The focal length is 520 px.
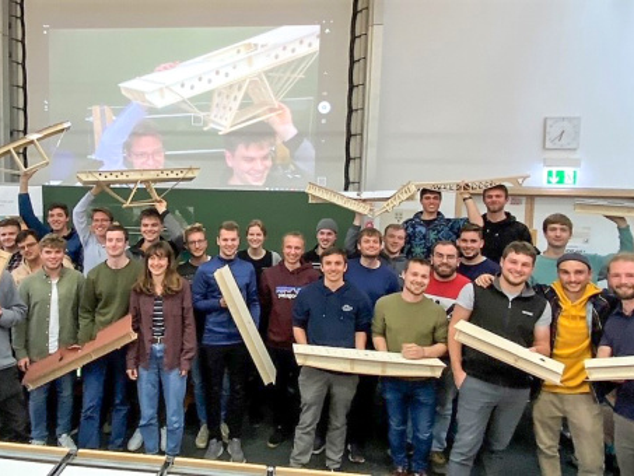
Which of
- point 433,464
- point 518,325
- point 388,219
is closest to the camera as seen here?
point 518,325

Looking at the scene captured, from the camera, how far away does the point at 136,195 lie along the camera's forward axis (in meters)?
5.03

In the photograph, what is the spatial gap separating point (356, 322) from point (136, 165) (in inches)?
146

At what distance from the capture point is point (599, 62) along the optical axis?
587 cm

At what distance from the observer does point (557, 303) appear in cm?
288

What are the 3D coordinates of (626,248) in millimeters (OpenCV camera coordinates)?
(2017, 69, 3604)

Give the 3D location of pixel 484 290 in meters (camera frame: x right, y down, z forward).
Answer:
(0.90, 0.28, 2.90)

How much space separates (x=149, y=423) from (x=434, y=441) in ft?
6.31

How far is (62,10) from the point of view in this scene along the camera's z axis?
572 cm

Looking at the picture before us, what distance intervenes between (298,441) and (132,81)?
444 centimetres

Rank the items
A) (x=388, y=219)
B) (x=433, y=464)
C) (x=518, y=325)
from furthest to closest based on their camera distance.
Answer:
1. (x=388, y=219)
2. (x=433, y=464)
3. (x=518, y=325)

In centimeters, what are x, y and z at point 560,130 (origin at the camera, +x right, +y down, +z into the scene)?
(260, -116, 586)

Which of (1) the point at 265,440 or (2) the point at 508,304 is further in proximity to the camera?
(1) the point at 265,440

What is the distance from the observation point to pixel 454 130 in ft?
19.5

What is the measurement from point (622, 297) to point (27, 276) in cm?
337

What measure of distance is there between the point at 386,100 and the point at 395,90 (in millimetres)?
139

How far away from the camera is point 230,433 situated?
3.47 m

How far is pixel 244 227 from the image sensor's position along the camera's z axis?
5.25m

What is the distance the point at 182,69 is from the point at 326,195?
2719 mm

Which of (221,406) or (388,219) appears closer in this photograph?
(221,406)

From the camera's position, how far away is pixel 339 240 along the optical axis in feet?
16.9

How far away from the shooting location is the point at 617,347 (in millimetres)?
2665

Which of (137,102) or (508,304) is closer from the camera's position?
(508,304)
